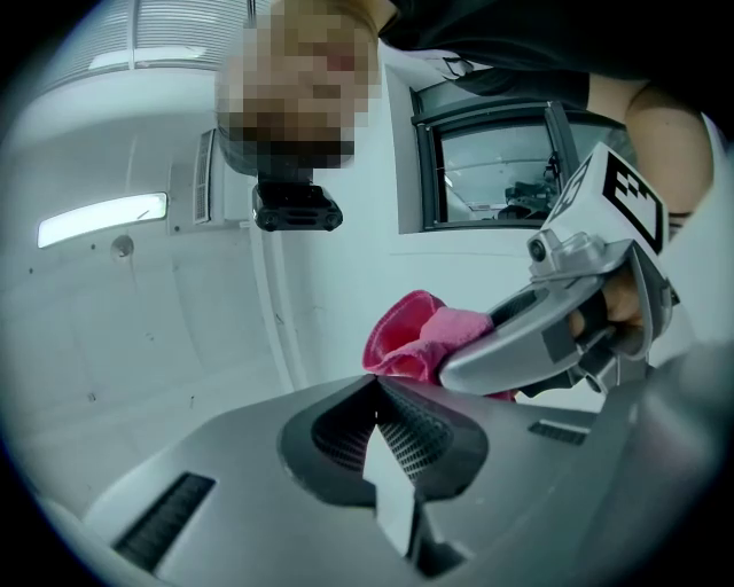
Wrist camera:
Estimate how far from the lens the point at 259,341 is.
Roughly 176.6 centimetres from the viewpoint.
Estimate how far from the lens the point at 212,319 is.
Roughly 139.6 centimetres from the viewpoint.
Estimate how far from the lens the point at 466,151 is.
Roughly 71.5 centimetres from the viewpoint.
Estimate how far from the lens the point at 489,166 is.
Roughly 66.8 centimetres from the viewpoint.
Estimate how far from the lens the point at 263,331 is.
Roughly 178.7 centimetres from the viewpoint.
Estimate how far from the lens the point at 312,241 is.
Roughly 143.1 centimetres from the viewpoint.
